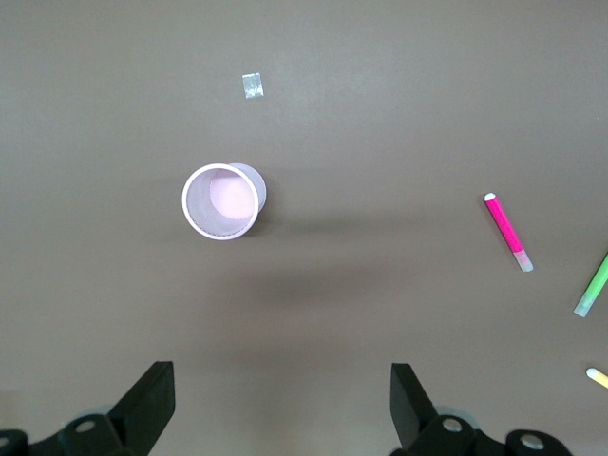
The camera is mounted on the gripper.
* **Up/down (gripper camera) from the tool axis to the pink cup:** up
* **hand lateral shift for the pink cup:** left: 4 inches
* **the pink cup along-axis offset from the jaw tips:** 14 inches
